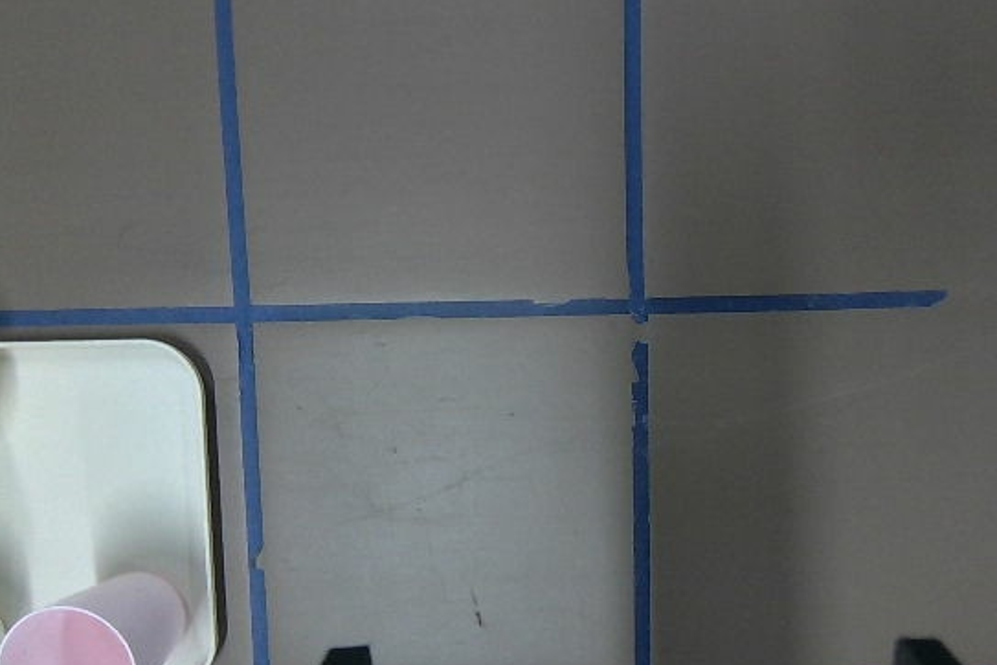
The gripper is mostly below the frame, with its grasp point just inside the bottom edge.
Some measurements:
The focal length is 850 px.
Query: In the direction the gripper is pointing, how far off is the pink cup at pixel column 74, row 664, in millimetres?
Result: 292 mm.
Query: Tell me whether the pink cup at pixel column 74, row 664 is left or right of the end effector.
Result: Left.
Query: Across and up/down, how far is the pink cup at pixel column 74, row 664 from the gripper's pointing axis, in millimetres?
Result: Left by 285 mm; down by 148 mm.
